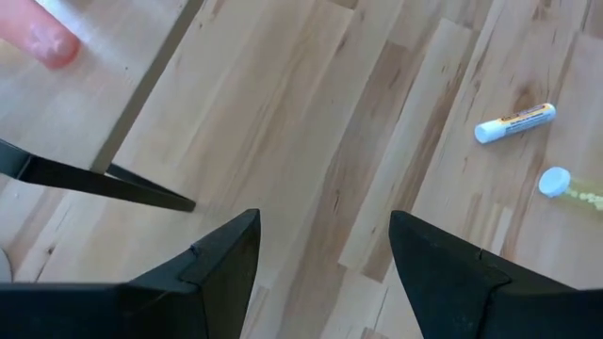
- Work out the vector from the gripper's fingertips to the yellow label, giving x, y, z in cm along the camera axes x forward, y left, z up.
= 17.4, -21.3, 7.9
